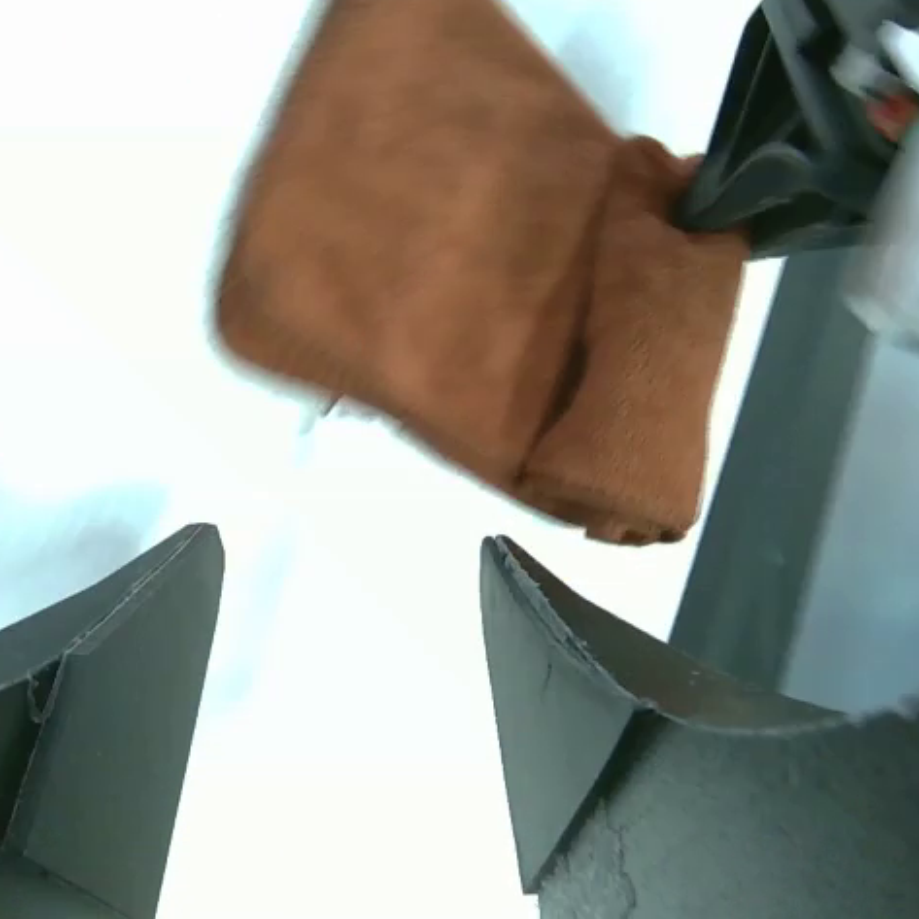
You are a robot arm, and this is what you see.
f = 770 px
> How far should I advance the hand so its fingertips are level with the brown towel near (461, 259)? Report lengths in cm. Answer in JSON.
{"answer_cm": 12.8}
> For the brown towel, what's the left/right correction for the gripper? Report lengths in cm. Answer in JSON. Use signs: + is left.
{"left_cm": -3.2}
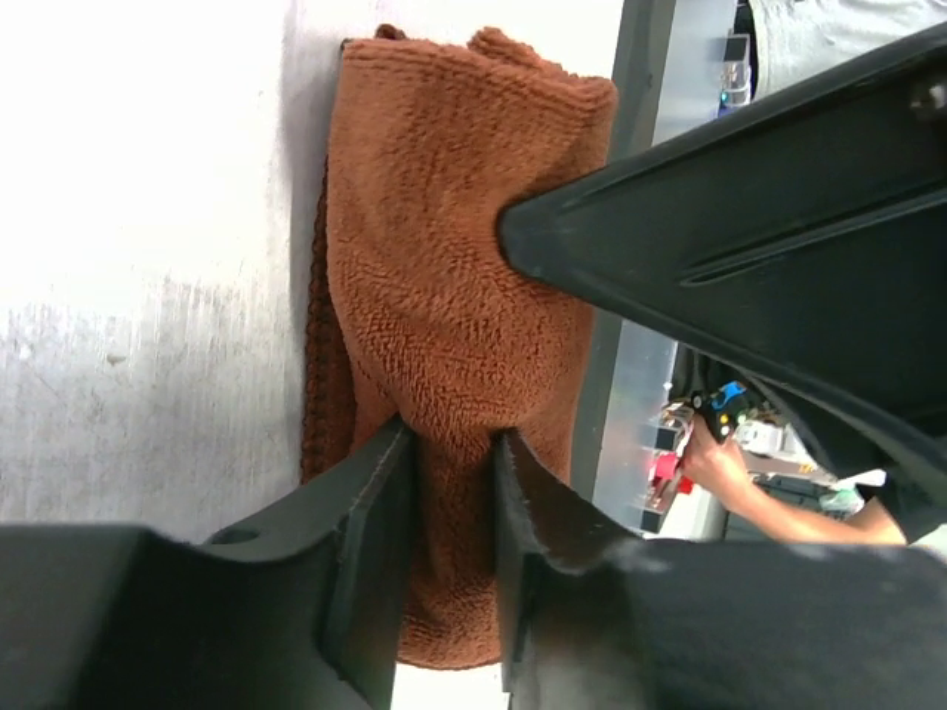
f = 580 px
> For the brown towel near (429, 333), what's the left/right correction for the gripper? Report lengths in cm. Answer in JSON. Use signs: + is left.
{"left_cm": 0.4}
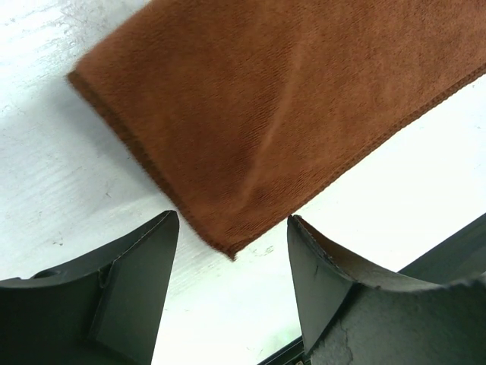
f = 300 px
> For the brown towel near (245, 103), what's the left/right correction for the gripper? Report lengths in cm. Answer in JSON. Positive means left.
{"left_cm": -0.6}
